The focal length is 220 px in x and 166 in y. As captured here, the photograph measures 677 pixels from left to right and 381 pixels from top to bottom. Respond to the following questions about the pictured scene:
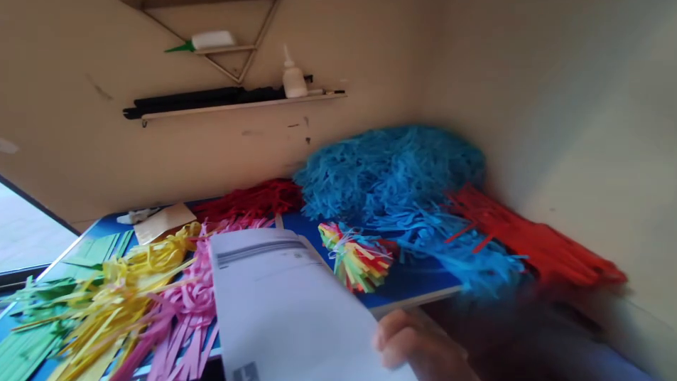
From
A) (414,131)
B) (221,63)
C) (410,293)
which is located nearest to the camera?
(410,293)

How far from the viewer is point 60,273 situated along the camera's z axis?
0.521 meters

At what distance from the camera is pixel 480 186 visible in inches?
26.83

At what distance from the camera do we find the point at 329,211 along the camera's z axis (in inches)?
26.26

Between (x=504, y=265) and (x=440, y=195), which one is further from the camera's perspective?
(x=440, y=195)

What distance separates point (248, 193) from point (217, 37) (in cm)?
56.2

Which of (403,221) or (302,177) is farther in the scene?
(302,177)

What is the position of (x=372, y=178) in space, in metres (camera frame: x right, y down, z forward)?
(0.096, -0.047, 0.664)

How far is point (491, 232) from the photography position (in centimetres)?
57.7

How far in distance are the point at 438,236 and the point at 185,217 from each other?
0.710m

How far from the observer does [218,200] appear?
73.6 cm

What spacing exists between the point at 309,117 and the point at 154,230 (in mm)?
658

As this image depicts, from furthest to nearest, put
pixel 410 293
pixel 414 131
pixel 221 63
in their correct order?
pixel 414 131 > pixel 221 63 > pixel 410 293

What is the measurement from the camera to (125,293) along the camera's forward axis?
1.406 feet

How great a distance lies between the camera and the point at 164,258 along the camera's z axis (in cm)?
53.2

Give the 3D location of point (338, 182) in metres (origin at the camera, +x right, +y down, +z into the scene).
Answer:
(-0.002, -0.032, 0.665)

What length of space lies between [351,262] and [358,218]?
0.692ft

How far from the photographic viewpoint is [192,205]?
72.5 cm

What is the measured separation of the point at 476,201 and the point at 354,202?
33.5 centimetres

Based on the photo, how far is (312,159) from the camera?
694 mm

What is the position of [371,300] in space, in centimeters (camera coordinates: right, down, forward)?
(5.8, 26.7, 44.0)

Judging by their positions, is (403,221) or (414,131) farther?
(414,131)

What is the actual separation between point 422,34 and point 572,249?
76.4 cm
